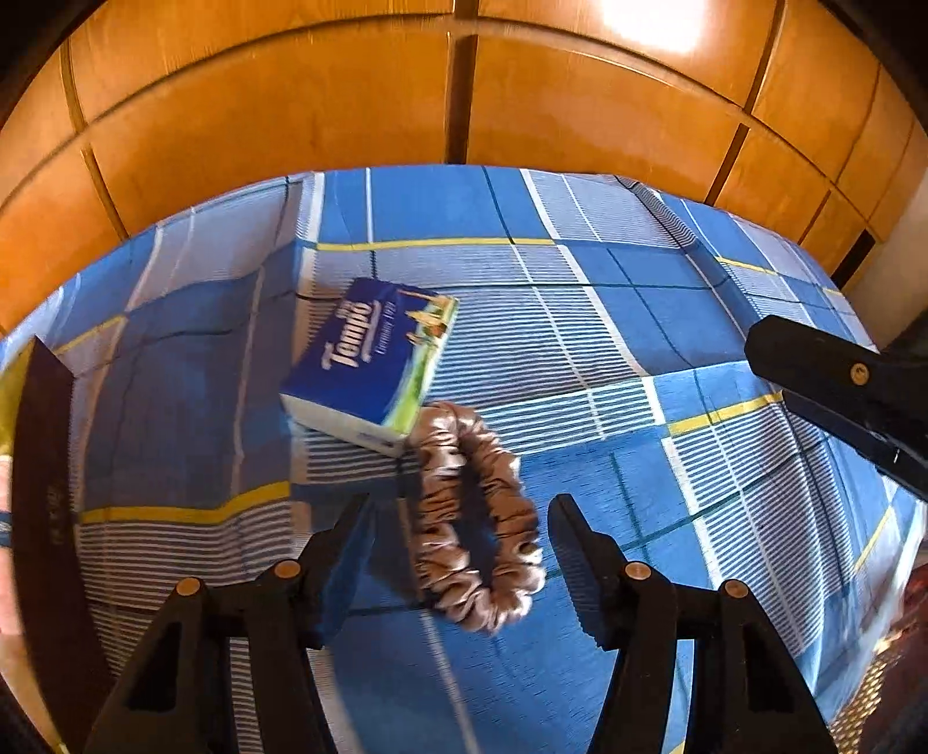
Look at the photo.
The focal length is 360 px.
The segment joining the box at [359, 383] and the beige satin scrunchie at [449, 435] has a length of 3.7 centimeters.
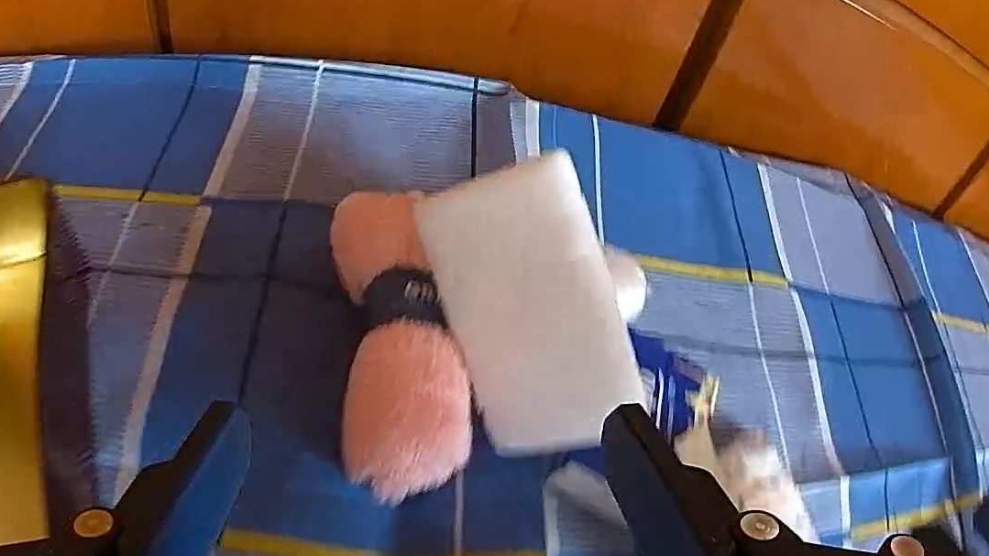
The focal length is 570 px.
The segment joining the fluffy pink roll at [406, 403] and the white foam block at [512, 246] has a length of 6.0 centimeters.
